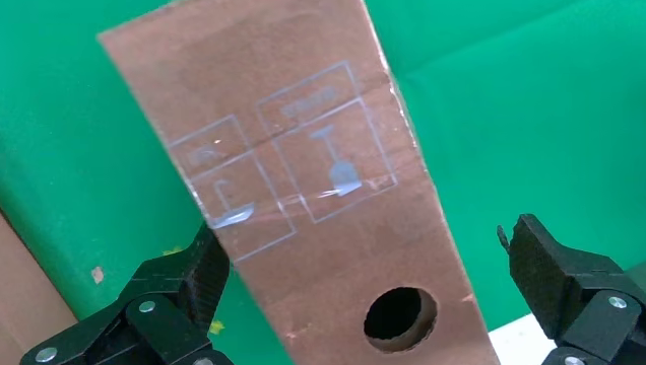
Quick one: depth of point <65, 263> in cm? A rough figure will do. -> 35 centimeters.
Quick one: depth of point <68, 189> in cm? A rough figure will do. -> 33 centimeters.
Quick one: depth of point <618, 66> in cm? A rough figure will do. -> 37 centimeters.
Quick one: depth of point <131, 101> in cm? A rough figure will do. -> 32 centimeters.
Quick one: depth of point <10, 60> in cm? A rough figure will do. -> 30 centimeters.
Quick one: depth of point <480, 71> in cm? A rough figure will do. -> 36 centimeters.
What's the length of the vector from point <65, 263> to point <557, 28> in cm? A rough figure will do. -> 43 centimeters.
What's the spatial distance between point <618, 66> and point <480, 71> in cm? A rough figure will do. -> 13 centimeters.
